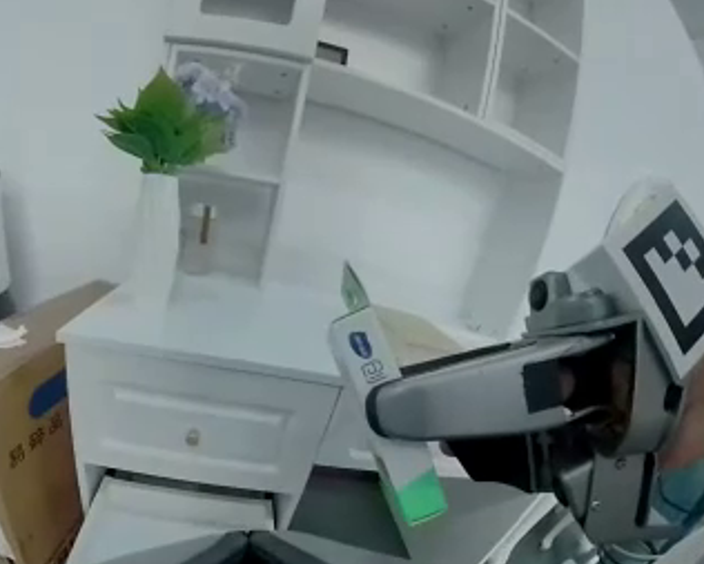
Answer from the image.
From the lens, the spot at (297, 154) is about 0.942 m away.
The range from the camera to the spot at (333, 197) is 0.996 m.
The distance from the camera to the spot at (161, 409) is 0.382 m.
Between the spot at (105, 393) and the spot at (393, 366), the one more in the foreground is the spot at (393, 366).
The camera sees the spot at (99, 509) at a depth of 0.384 m.
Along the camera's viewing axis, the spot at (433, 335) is 0.648 m out.
